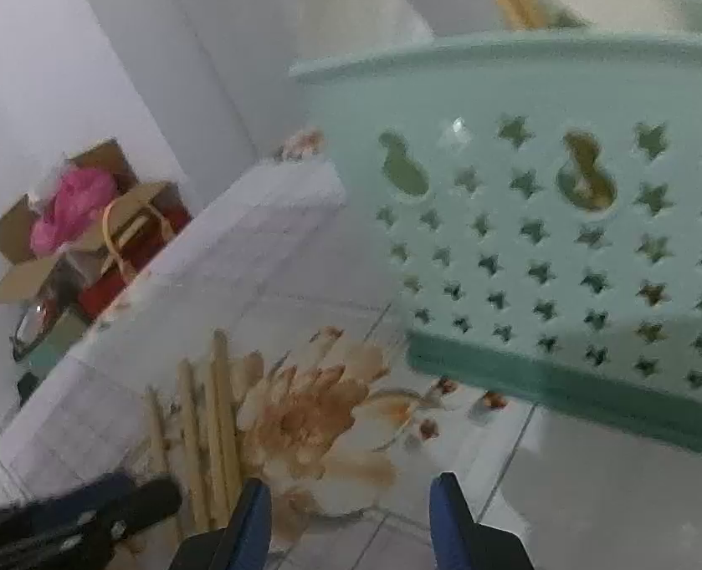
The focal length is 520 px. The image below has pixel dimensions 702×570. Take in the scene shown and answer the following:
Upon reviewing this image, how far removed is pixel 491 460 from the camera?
0.19m

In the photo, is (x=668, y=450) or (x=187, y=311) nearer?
(x=668, y=450)

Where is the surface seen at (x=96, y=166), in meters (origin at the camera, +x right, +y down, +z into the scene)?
(-0.688, -0.349, 1.286)

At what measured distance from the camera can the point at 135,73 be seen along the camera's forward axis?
42.39 inches

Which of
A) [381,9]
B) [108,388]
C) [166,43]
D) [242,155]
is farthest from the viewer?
[242,155]

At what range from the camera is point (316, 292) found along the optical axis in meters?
0.32

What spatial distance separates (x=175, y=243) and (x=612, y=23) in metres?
0.45

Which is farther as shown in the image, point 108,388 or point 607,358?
point 108,388

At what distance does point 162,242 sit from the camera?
4.087 ft

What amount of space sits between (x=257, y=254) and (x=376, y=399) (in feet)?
0.62

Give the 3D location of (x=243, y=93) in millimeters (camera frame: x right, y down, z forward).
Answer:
(-266, -499, 1250)

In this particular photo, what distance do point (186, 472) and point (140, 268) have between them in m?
1.06

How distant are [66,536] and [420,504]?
134mm

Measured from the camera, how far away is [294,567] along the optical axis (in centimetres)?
17.8

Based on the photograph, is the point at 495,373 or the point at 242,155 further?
the point at 242,155

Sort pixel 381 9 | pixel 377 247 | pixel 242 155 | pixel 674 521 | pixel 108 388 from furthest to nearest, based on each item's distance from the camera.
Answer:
pixel 242 155 > pixel 108 388 > pixel 377 247 > pixel 381 9 > pixel 674 521

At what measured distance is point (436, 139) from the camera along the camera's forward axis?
0.15m

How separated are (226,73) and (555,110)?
49.87 inches

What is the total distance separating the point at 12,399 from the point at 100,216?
0.77 meters

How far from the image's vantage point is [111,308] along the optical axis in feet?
1.36

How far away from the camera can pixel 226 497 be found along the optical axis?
215 millimetres

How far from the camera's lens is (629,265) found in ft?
0.44

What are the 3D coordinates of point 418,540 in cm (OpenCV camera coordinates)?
(2.5, 9.2, 17.1)
